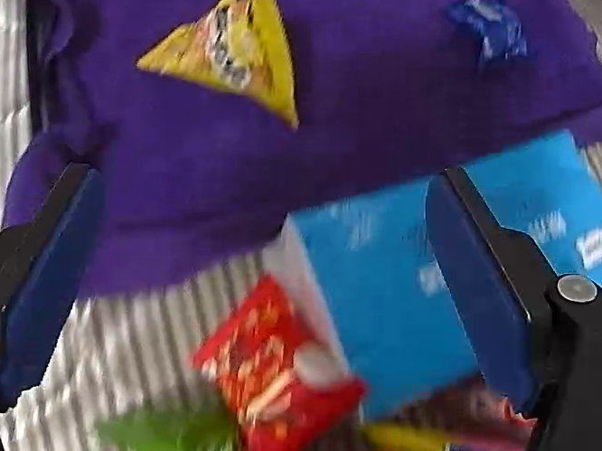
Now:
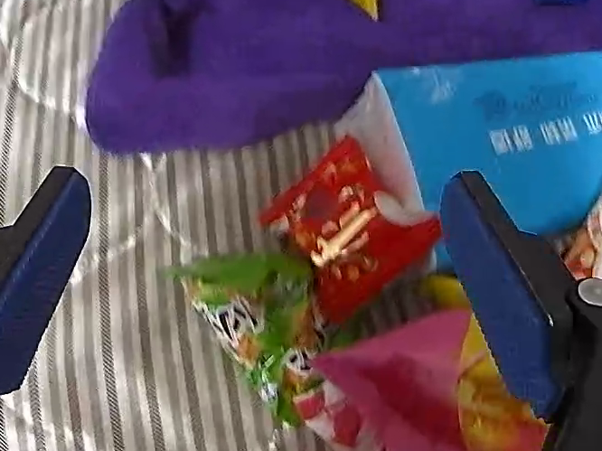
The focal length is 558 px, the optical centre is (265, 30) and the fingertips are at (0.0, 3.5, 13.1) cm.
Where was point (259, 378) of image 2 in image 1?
out of view
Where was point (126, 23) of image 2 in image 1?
[31, 167]
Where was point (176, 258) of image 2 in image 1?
[112, 407]
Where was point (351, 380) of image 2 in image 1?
out of view
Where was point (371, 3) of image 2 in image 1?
[289, 109]
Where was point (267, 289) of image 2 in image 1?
out of view
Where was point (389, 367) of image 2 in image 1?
out of view
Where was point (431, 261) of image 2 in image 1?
[358, 415]
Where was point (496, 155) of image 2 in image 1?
[426, 295]
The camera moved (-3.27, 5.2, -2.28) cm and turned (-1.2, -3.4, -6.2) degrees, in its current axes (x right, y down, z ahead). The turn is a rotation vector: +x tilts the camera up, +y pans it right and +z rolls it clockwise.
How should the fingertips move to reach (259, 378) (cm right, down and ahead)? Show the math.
In image 1: out of view, so can't triangulate
Estimated depth ≈ 18.3 cm
Right of the camera ≈ -0.2 cm
Down from the camera ≈ 13.2 cm
Offset = (right, down, depth) − fingertips = (-0.2, 13.2, 18.3) − (0.0, 3.5, 13.1) = (-0.2, 9.7, 5.2) cm
Would closing now pinch that exact spot? no
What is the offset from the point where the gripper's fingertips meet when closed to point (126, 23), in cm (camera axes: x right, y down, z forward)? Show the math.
In image 1: (31, 167)
Lens distortion: too large to triangulate
Estimated depth ≈ 24.5 cm
Right of the camera = (x − centre x) × depth / focal length = (126 − 265) × 24.5 / 558 = -6.1 cm
Down from the camera = (y − centre y) × depth / focal length = (23 − 30) × 24.5 / 558 = -0.3 cm
Offset = (right, down, depth) − fingertips = (-6.1, -0.3, 24.5) − (0.0, 3.5, 13.1) = (-6.1, -3.8, 11.4) cm
Would closing now pinch that exact spot? no
